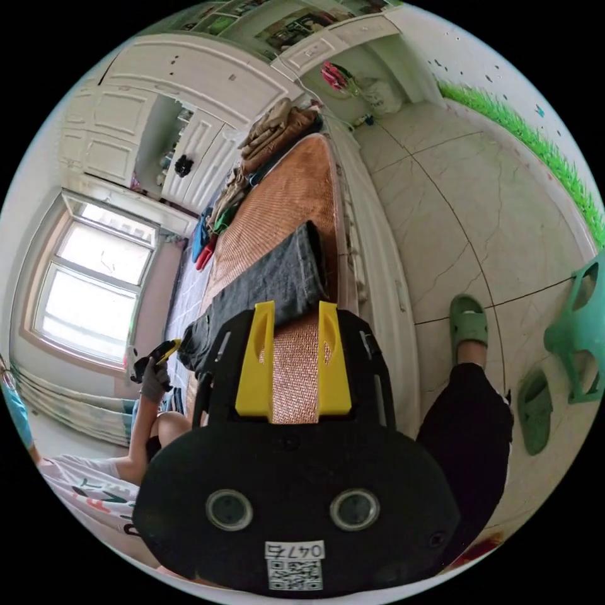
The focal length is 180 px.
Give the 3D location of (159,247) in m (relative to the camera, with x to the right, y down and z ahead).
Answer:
(-1.978, -0.823, 1.849)

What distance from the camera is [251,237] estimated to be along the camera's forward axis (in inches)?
19.93

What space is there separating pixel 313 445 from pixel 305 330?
0.175 metres

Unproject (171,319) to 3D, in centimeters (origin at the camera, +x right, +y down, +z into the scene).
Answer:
(-149.0, 12.6, 165.2)

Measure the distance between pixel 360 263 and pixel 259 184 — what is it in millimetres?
668

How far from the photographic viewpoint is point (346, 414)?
0.060 metres

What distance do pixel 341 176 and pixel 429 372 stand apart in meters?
0.669

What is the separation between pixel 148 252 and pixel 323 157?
2751 mm

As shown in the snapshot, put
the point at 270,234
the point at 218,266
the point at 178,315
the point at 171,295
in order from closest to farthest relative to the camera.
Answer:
the point at 270,234
the point at 218,266
the point at 178,315
the point at 171,295

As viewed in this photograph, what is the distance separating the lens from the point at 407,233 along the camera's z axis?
27.41 inches

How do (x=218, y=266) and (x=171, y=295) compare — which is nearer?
(x=218, y=266)

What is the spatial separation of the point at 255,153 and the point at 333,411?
2.680ft

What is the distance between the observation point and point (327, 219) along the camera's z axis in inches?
10.90

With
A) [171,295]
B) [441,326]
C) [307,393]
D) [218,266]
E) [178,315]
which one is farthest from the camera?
[171,295]

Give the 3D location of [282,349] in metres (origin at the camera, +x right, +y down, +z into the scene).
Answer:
(-0.030, 0.057, 0.237)

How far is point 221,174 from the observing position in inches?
48.09

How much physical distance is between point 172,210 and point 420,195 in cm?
220.1

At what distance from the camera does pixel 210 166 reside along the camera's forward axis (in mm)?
1125

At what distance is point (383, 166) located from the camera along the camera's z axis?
860mm

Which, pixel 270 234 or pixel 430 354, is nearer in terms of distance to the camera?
pixel 270 234

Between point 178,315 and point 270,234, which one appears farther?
point 178,315

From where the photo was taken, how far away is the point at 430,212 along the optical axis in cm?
63.1

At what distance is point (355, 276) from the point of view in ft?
0.782
